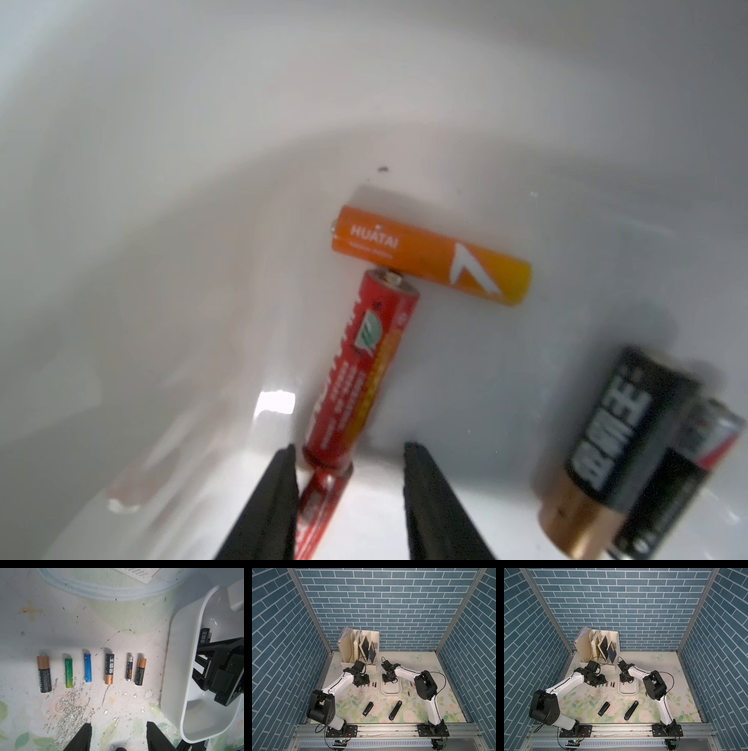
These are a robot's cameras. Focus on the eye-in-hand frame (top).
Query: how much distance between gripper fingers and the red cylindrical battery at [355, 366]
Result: ~1 inch.
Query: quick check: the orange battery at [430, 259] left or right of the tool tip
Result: Right.
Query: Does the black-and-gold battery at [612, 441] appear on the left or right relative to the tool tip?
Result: Right.
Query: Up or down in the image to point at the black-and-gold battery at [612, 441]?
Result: Up.
